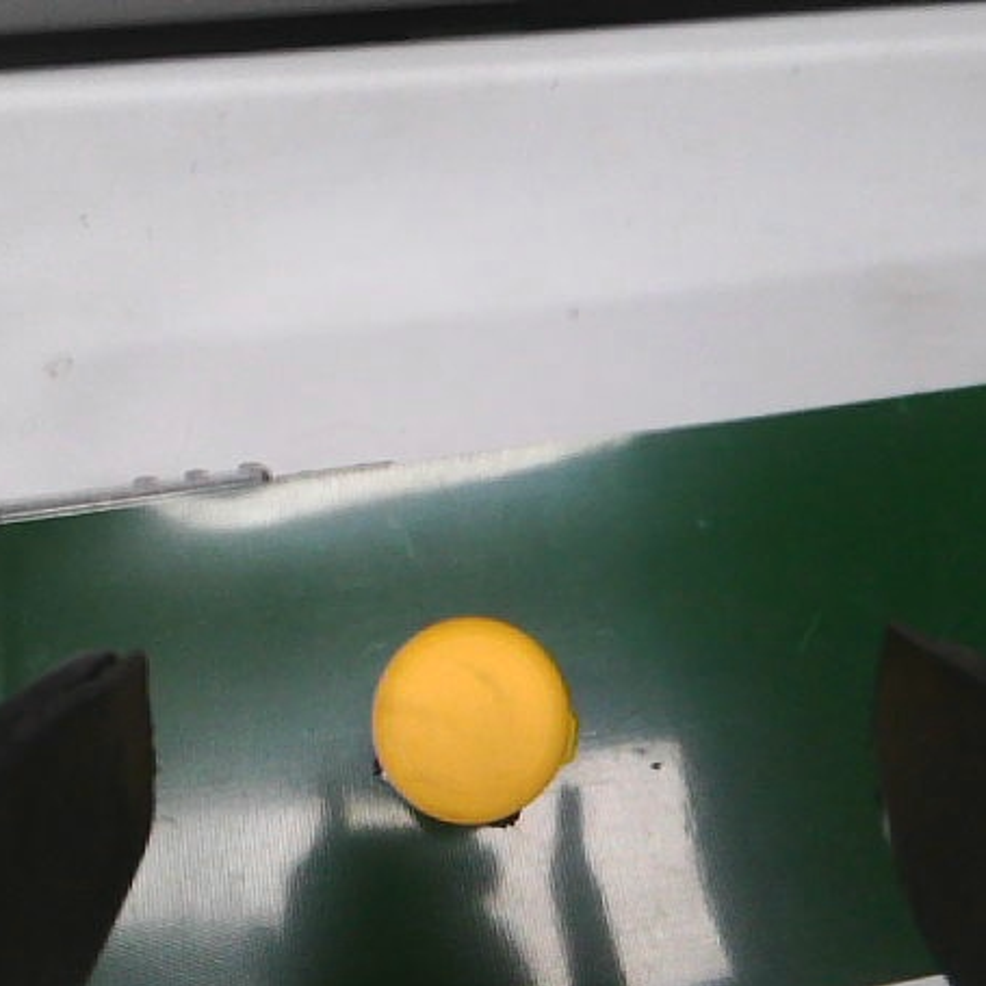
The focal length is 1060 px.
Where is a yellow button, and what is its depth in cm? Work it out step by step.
Position in the image: (473, 703)
Edges: (399, 792), (543, 648)
Size in the image = sqrt((543 - 399)^2 + (792 - 648)^2) = 204 px
Physical size ≈ 3.7 cm
Depth = focal length * physical size / size in the image = 1060 * 3.7 / 204 = 19.2 cm
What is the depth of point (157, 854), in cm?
25.8
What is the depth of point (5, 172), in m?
0.385
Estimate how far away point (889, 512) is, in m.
0.296
